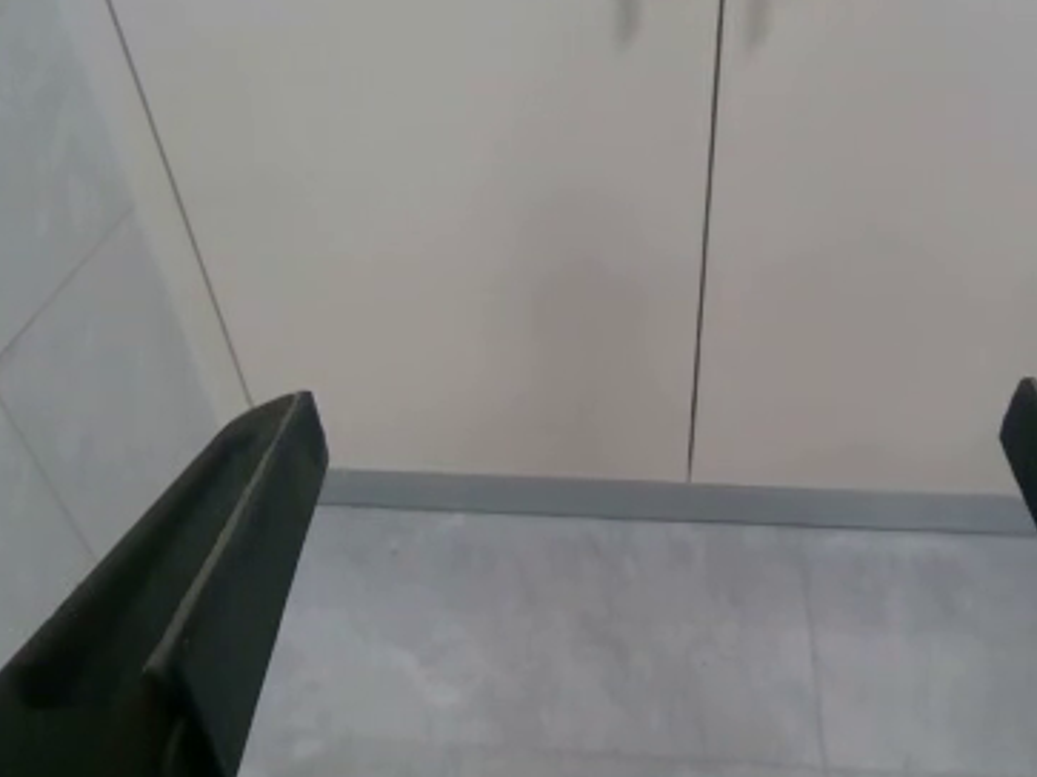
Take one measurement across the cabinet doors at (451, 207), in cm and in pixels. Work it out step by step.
Physical size ≈ 38.3 cm
Opposite edges: (189, 207), (701, 207)
Apparent size = 701 - 189 = 512 px
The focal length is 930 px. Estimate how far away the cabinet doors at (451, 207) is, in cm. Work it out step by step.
Depth = focal length * physical size / apparent size = 930 * 38.3 / 512 = 69.6 cm
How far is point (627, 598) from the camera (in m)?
0.920
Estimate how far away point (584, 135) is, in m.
0.644
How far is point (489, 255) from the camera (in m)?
0.718
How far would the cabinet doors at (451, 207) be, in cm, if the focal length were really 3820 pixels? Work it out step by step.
Depth = focal length * physical size / apparent size = 3820 * 38.3 / 512 = 285.8 cm
